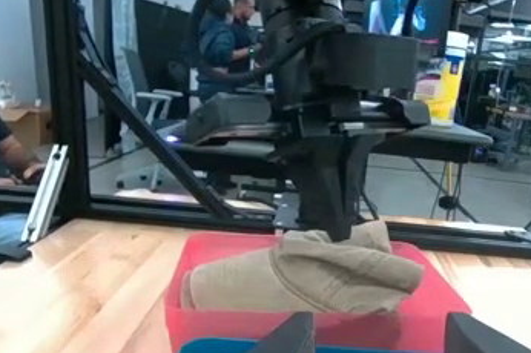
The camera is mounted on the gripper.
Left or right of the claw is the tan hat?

Left.

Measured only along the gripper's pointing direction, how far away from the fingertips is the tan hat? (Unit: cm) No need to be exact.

29 centimeters.

